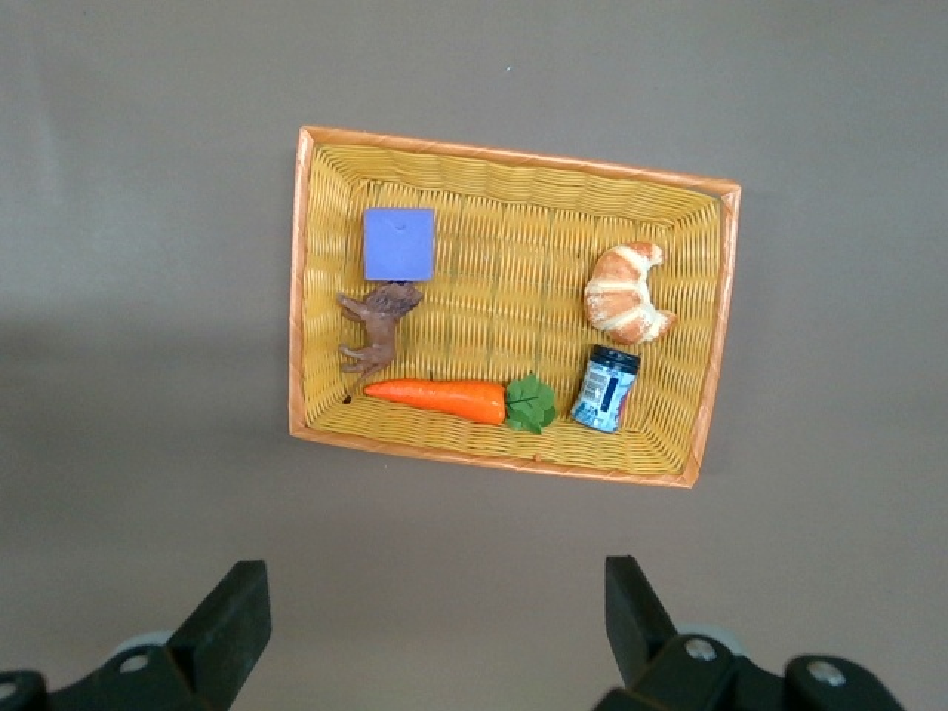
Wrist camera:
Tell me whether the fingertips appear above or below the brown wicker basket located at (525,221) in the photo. The fingertips appear below the brown wicker basket located at (525,221) in the photo.
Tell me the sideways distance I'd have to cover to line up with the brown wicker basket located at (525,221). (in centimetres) Estimate: 6.1cm to the right.
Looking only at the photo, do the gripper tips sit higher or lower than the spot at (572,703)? The gripper tips are higher in the photo.
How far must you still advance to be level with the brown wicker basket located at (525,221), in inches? 16.6in.
